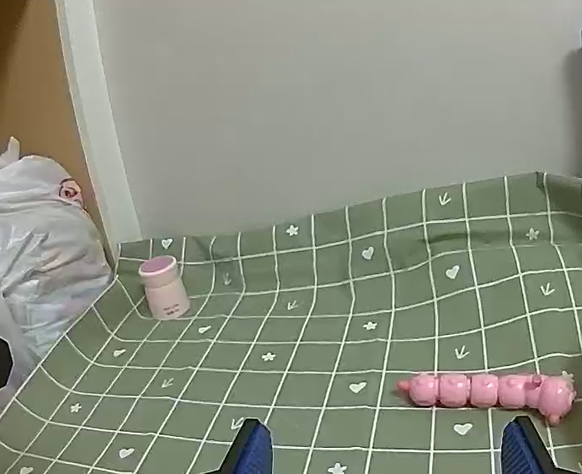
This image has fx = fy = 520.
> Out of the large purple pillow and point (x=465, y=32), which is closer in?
no large purple pillow in this image
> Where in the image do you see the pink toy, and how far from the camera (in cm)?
(x=489, y=390), 39 cm
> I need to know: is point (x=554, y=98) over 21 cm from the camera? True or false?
true
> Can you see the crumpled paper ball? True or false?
false
